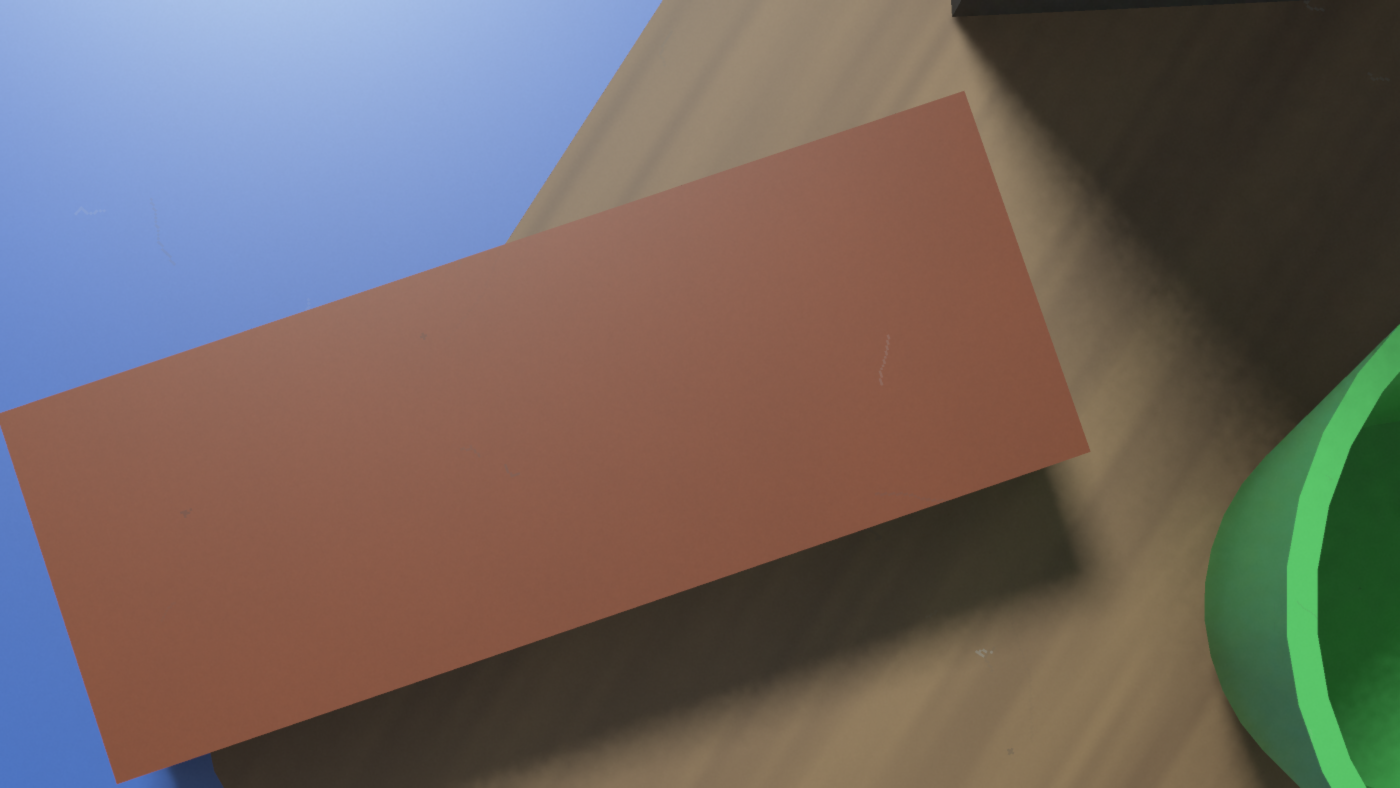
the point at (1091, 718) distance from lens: 36.5 cm
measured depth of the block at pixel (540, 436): 33.0 cm
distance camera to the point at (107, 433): 32.9 cm
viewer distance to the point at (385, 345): 33.0 cm
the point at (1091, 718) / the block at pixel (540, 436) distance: 8.7 cm
